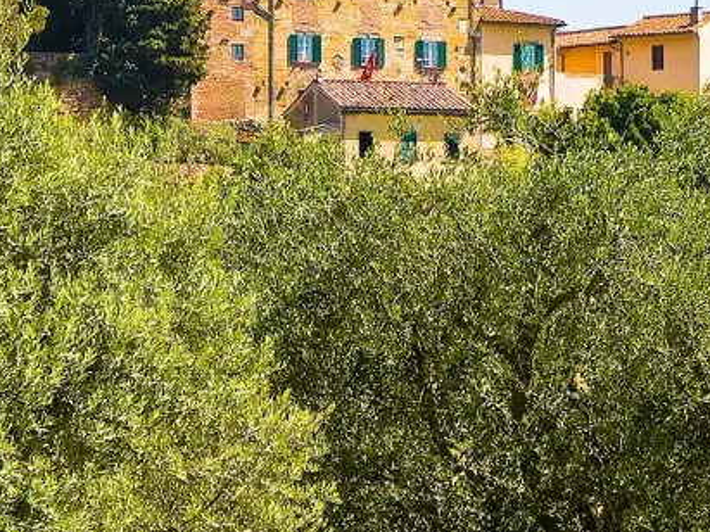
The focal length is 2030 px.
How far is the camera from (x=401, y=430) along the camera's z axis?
73.9 ft

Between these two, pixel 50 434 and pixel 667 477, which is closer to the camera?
pixel 50 434

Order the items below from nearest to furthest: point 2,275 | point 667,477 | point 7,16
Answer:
1. point 2,275
2. point 7,16
3. point 667,477

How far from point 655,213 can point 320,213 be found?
666cm

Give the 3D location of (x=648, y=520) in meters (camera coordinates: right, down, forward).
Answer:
(3.09, 2.68, 21.25)

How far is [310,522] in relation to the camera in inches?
849

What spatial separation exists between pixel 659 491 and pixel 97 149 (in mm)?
7115

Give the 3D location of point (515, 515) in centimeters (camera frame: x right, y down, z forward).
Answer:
(172, 267, 2166)

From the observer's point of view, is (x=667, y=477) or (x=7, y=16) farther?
(x=667, y=477)

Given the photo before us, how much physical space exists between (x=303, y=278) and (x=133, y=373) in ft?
29.3

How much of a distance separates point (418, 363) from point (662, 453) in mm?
3228

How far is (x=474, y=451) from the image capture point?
864 inches

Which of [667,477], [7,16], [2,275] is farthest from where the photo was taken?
[667,477]

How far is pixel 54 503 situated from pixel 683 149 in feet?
40.8

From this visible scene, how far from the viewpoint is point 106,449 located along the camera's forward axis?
15.9m

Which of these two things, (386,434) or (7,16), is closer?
(7,16)

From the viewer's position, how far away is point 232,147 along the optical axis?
6189cm

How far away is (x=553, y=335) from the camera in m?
22.1

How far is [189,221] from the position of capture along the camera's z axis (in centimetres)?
2266

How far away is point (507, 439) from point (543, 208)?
2775 mm

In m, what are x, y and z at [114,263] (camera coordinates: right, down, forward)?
(-1.97, -0.02, 16.71)

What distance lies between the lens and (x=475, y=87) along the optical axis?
24542mm

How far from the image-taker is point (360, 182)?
1074 inches
